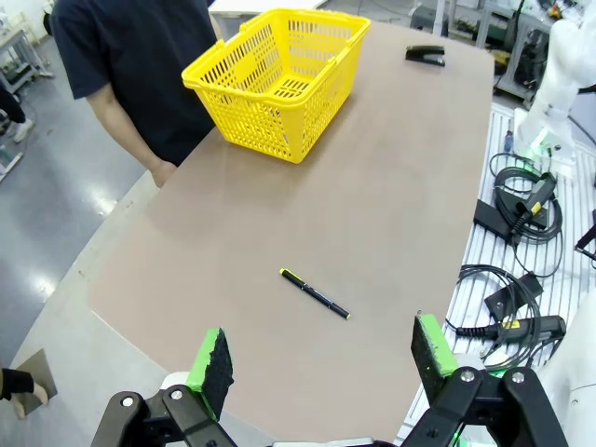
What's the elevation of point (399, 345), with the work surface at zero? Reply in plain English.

It's 0.0 inches up.

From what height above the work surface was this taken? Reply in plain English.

The camera is at 19.8 inches.

